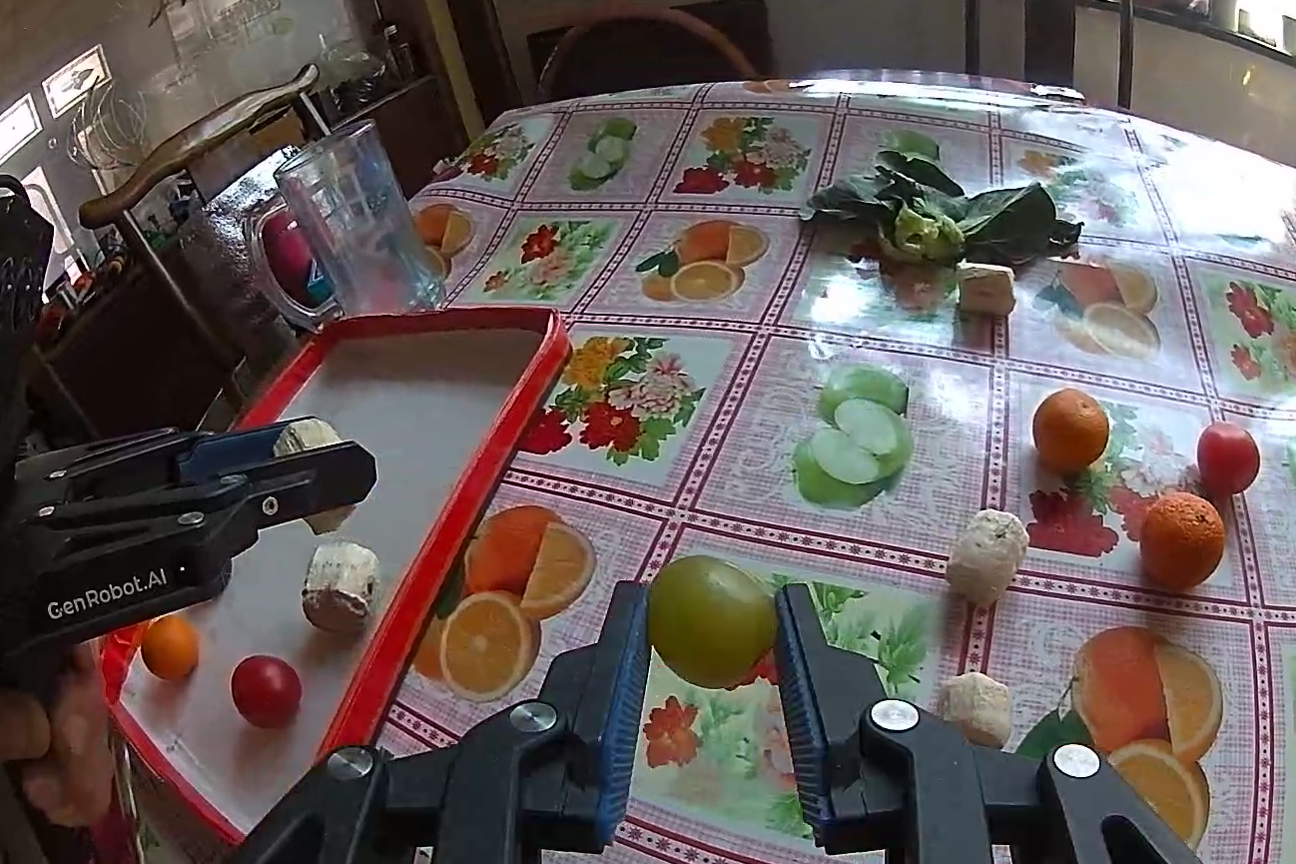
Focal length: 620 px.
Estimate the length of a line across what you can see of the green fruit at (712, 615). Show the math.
True size ≈ 2.6 cm
Endpoints: (712, 556), (712, 688)
Size in pixels = 688 − 556 = 132 px
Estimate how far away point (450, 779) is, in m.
0.061
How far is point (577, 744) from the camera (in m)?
0.071
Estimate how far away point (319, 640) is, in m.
0.228
